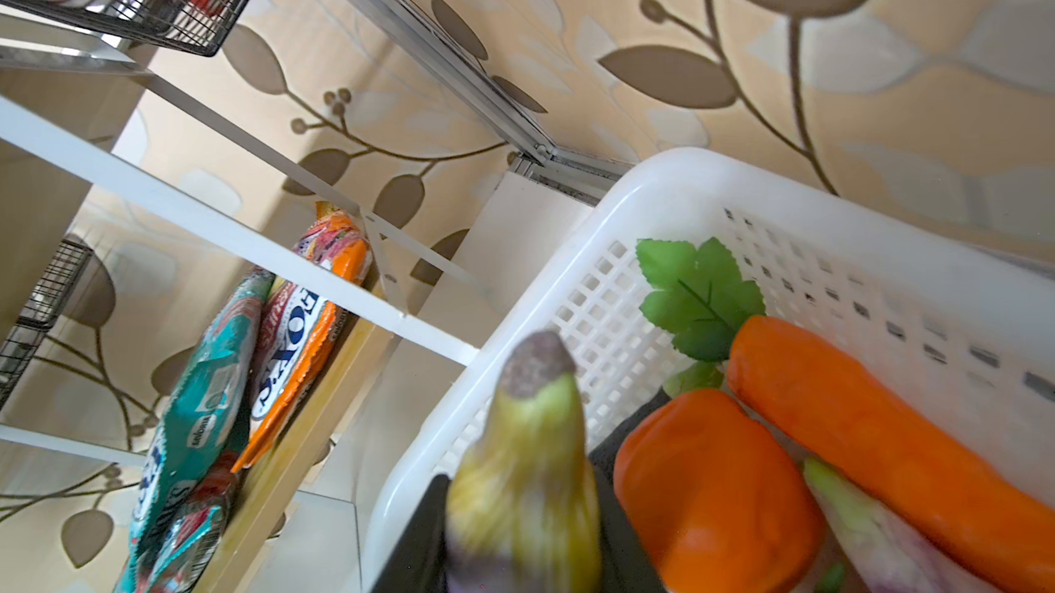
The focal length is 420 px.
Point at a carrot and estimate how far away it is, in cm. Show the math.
Pixel: (906, 442)
Endpoints: (897, 513), (953, 438)
Size in the image = sqrt((953 - 897)**2 + (513 - 438)**2) = 94 px
Actual size ~ 2.6 cm
Distance = focal length * actual size / size in the image = 420 * 2.6 / 94 = 11.6 cm
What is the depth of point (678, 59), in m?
0.250
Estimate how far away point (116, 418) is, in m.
0.512
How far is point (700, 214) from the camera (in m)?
0.183
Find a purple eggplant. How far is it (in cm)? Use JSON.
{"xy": [520, 513], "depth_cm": 6.6}
